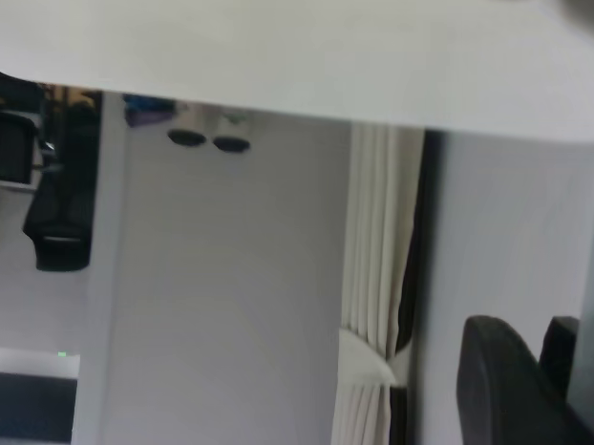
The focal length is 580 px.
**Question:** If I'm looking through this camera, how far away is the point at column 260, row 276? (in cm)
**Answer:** roughly 133.4 cm

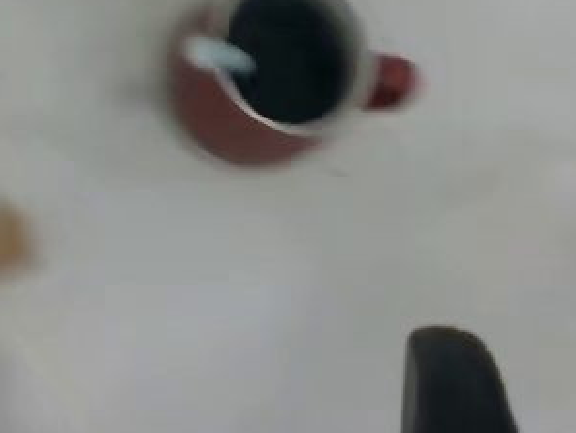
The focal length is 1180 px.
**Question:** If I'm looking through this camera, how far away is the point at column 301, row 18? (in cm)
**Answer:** roughly 57.5 cm

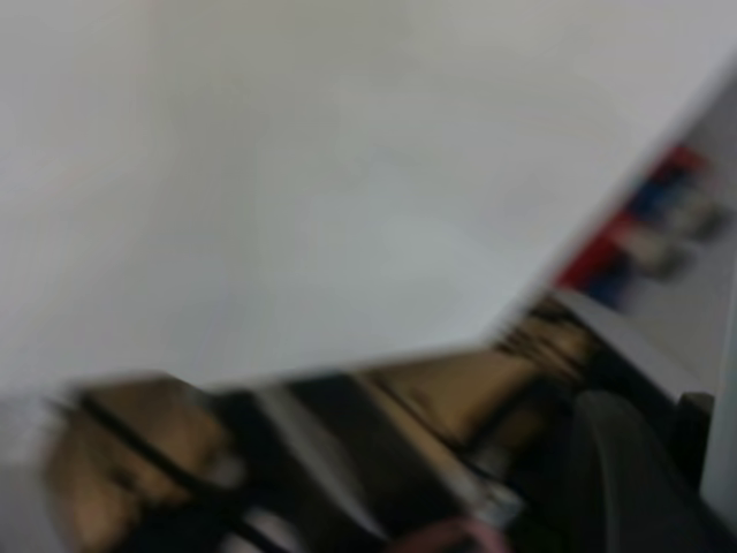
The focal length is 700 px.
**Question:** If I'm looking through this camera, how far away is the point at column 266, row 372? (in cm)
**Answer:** roughly 47.7 cm

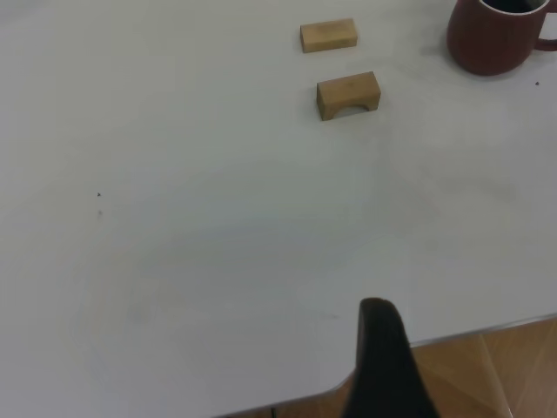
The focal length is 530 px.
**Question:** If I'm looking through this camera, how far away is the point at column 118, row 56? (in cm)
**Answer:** roughly 61.5 cm

